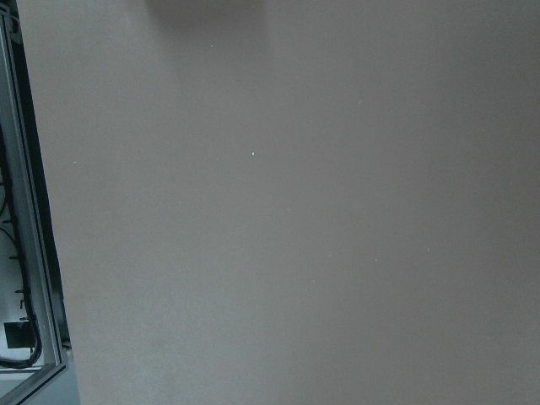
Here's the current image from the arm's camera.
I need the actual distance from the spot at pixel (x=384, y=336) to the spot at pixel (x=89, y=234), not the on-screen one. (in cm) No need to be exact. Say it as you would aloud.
Thirty-four centimetres
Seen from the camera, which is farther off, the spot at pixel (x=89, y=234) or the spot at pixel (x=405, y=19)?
The spot at pixel (x=89, y=234)
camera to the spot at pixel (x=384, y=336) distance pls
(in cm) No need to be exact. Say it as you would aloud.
Forty-one centimetres
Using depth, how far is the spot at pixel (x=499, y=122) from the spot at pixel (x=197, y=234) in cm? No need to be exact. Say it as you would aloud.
Thirty-two centimetres
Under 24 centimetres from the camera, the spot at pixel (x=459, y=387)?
No
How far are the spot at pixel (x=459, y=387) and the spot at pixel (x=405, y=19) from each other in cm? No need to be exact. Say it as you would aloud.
Thirty-eight centimetres
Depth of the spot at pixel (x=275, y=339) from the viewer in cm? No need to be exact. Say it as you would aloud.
Forty-three centimetres
